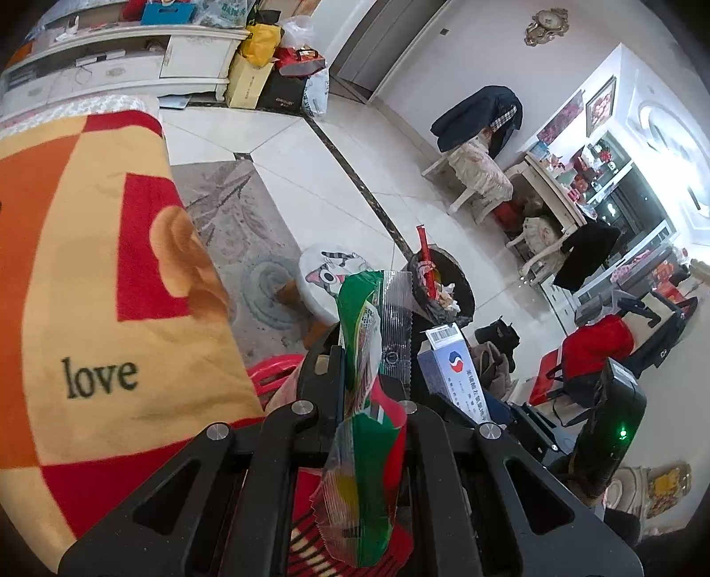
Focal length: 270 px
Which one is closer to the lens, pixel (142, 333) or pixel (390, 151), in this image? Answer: pixel (142, 333)
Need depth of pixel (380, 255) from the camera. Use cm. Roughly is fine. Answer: 115
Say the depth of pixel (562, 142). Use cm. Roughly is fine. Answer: 188
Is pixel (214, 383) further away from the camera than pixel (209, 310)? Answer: no
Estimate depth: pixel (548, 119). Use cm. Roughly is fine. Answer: 148
